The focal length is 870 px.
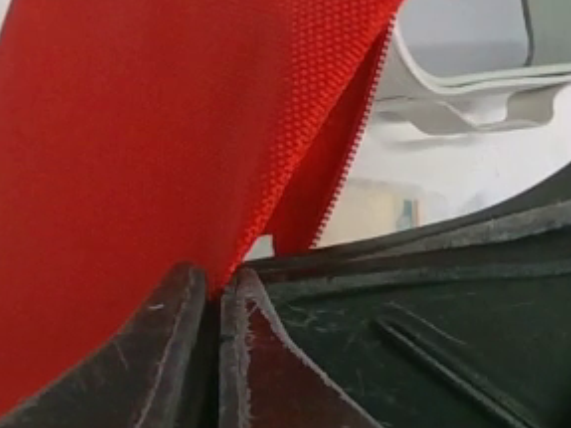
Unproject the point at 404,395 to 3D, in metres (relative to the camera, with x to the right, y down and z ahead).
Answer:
(0.021, 0.032, 0.156)

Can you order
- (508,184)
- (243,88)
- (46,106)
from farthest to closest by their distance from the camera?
1. (508,184)
2. (46,106)
3. (243,88)

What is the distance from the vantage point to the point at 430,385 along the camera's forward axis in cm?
15.6

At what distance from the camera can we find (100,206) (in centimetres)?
16.8

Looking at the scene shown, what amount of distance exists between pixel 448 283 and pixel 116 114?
0.07 metres

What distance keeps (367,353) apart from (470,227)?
0.130 feet

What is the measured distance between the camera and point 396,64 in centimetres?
38.2

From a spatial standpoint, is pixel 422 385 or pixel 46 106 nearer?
pixel 422 385

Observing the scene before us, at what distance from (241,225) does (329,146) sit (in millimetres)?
48

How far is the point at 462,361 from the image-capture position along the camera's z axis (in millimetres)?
157

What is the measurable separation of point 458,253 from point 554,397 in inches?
1.21

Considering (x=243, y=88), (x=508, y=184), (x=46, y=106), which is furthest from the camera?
(x=508, y=184)

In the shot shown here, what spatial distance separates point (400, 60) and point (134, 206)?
9.52 inches

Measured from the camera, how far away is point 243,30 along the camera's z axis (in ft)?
0.46

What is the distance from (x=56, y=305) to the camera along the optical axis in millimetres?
173

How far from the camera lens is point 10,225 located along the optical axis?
0.621ft

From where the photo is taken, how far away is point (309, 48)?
131 millimetres

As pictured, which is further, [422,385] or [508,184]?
[508,184]

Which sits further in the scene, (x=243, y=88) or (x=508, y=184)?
(x=508, y=184)

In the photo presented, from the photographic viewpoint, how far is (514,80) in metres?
0.44

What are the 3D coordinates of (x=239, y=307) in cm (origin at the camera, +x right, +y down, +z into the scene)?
(-0.6, 1.3, 11.9)

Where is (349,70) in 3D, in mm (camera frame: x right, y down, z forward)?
(10, -22, 134)

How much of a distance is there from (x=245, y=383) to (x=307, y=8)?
0.210 ft
